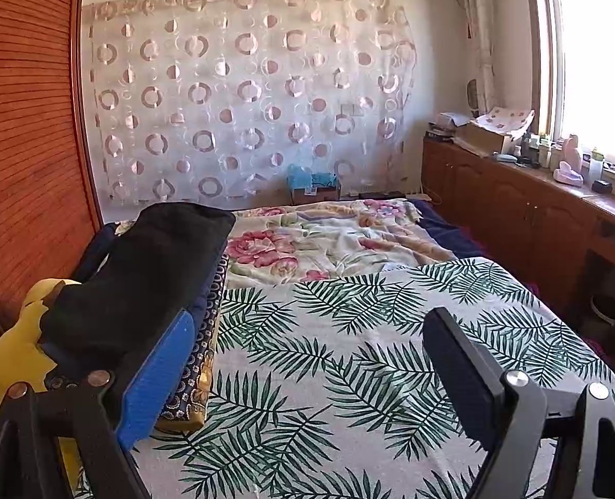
Report the depth value at the surface at (303, 113). [m] Reply in plain English. -> Along the camera's viewing axis, the surface at (303, 113) is 1.97 meters out.
Depth-wise, how much farther is the surface at (363, 381) than the surface at (264, 423)? [m] Reply in plain English. -> Along the depth axis, the surface at (363, 381) lies beyond the surface at (264, 423) by 0.05 meters.
Need depth of the surface at (246, 229) from the camera. [m] Reply in plain English. -> The estimated depth of the surface at (246, 229) from the camera is 1.36 meters.
How much is the distance from the surface at (264, 423) to the surface at (363, 381)? [m] Reply in plain English. -> The surface at (363, 381) lies at a distance from the surface at (264, 423) of about 0.13 meters.
is the surface at (239, 86) closer than 4 meters to the camera -> Yes
Camera-to-surface at (95, 110) range? [m] Reply in plain English. -> Relative to the camera, the surface at (95, 110) sits at a depth of 1.61 meters.
distance the surface at (239, 86) and the surface at (246, 229)
[m] Reply in plain English. -> Measured in 3D, the distance from the surface at (239, 86) to the surface at (246, 229) is 1.04 meters.
Please report the distance between the lens and the surface at (351, 113). [m] Reply in plain English. -> The camera's distance to the surface at (351, 113) comes out to 2.02 meters.
